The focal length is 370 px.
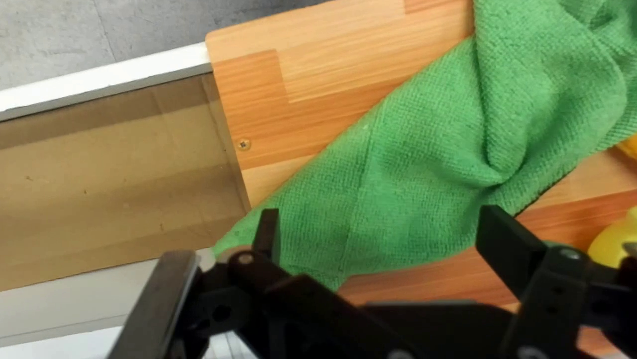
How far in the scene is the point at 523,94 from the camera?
0.168 metres

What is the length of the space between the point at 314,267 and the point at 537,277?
122mm

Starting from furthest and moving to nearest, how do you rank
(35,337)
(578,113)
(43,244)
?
(43,244) → (35,337) → (578,113)

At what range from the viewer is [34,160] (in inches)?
11.85

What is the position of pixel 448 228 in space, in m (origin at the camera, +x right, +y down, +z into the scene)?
(0.068, 0.026, 0.191)

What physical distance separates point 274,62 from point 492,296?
18.8 centimetres

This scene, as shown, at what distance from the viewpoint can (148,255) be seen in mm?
333

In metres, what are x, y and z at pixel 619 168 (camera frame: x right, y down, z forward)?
(0.159, -0.005, 0.193)

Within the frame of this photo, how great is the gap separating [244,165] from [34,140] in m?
0.204

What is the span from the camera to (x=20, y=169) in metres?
0.303

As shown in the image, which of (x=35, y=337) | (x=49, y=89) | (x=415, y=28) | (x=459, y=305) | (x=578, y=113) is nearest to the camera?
(x=459, y=305)

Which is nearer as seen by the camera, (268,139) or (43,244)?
(268,139)

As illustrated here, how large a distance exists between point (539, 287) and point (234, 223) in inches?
10.43

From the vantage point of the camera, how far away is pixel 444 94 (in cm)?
17.6

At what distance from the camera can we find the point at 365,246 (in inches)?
7.64

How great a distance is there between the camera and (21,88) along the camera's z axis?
217 millimetres

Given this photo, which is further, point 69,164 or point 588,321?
point 69,164

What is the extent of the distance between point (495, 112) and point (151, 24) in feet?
2.406

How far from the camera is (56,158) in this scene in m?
0.300

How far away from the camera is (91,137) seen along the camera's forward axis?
0.968 feet

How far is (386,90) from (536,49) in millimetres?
71

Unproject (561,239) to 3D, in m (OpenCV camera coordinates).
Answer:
(0.137, 0.034, 0.205)

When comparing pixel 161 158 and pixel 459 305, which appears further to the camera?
pixel 161 158
